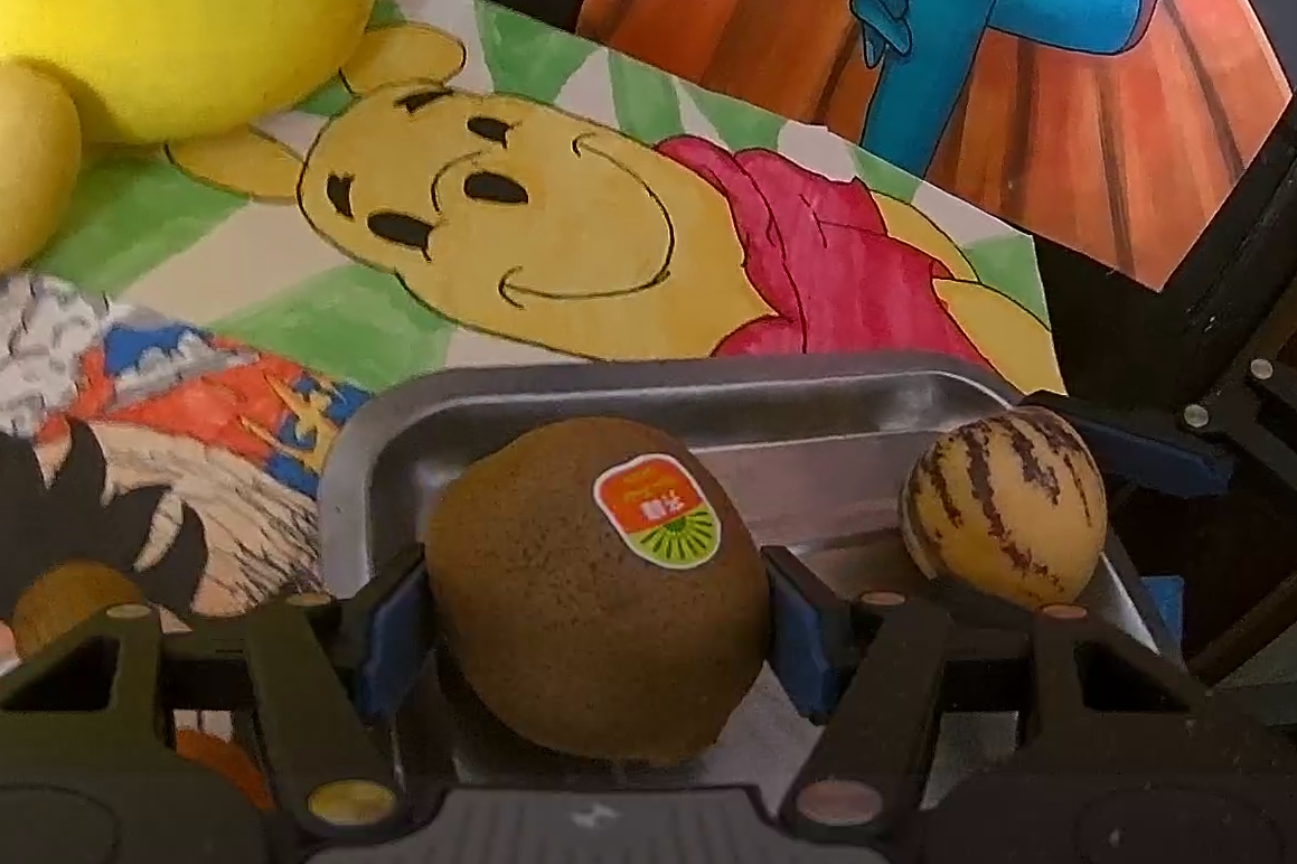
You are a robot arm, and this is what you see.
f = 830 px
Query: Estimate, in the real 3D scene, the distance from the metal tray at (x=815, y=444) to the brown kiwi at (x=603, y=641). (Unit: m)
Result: Roughly 0.124 m.
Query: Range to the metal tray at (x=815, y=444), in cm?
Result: Roughly 22.1 cm.
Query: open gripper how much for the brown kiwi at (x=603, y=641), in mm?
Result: Roughly 50 mm.
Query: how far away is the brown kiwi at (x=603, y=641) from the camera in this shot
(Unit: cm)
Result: Roughly 11.3 cm.
